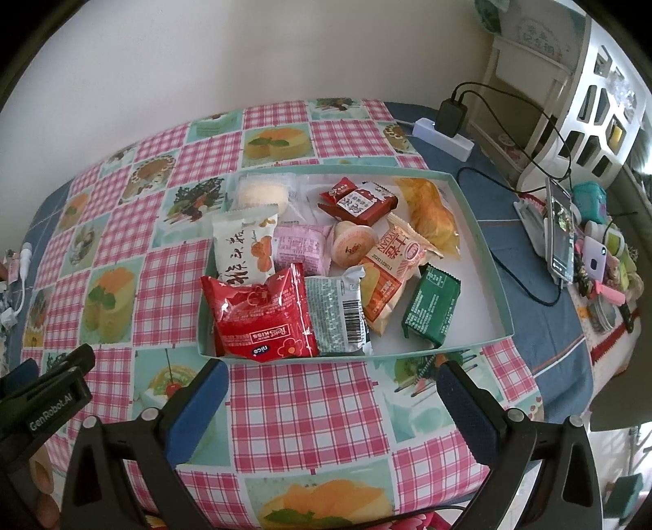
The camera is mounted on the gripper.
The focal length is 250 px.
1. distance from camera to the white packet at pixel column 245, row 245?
20 centimetres
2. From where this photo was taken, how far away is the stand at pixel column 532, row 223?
30 centimetres
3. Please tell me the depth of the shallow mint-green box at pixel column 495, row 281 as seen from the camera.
22 centimetres
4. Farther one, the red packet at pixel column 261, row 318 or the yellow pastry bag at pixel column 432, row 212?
the yellow pastry bag
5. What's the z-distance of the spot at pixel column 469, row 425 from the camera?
7 centimetres
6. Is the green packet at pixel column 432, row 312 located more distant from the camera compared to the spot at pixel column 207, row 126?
no
